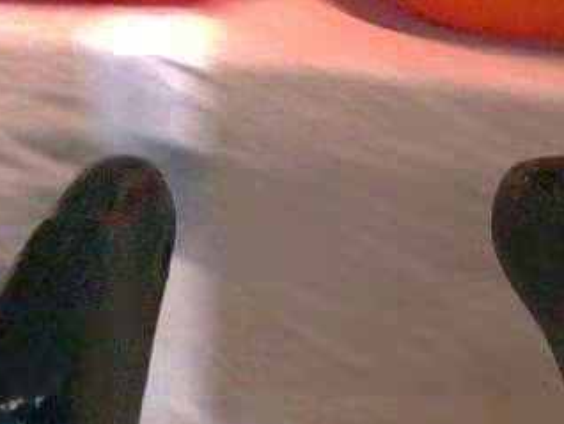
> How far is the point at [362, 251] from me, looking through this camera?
Roughly 28.1 centimetres.
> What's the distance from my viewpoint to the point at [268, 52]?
Close to 25.5 centimetres.
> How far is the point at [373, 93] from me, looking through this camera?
I'd estimate 24.7 centimetres.
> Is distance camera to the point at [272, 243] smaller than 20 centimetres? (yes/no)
no
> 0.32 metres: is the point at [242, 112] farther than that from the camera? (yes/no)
no
